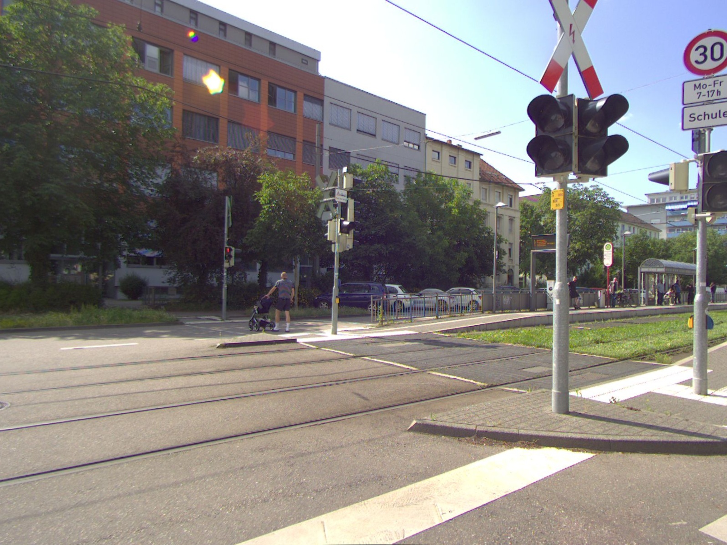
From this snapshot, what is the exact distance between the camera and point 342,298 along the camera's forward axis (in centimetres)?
2415

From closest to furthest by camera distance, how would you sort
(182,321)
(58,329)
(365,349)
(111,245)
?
(365,349) < (58,329) < (182,321) < (111,245)

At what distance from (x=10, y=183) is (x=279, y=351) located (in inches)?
583

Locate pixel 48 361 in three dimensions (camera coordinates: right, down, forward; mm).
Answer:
(-5272, 1440, 7729)

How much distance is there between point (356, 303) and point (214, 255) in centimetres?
765

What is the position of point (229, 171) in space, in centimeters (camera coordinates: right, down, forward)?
(-715, -517, 2433)

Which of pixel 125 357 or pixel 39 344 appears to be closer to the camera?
pixel 125 357

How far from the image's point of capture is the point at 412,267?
33.6 metres

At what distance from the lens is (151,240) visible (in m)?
25.2

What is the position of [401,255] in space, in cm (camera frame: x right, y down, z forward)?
(262, -109, 3019)

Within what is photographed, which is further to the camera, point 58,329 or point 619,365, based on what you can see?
point 58,329

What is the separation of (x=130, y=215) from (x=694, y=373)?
73.0 feet

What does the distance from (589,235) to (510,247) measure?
1510 cm

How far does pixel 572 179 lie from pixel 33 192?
22039mm

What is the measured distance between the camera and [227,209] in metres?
19.0

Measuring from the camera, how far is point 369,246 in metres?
28.0

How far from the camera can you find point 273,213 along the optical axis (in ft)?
69.2

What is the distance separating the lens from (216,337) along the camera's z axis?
10.7m

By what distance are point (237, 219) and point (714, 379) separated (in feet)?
69.3

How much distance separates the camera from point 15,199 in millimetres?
17993

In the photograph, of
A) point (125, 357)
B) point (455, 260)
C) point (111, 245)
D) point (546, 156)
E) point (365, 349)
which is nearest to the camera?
point (546, 156)

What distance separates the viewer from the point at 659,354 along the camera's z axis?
28.0ft

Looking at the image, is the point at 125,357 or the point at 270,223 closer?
the point at 125,357
